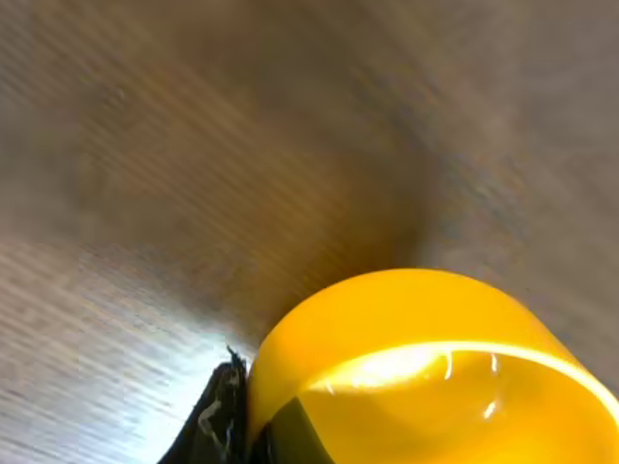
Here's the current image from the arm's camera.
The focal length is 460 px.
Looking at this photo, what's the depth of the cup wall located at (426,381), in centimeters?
10.7 cm

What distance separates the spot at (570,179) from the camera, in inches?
4.9 in

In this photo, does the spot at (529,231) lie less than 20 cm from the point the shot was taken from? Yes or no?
yes

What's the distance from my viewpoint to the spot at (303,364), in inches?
3.0 in

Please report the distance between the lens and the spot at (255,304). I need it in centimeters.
10.5 cm

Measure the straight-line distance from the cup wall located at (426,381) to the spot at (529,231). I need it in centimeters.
5.0 cm

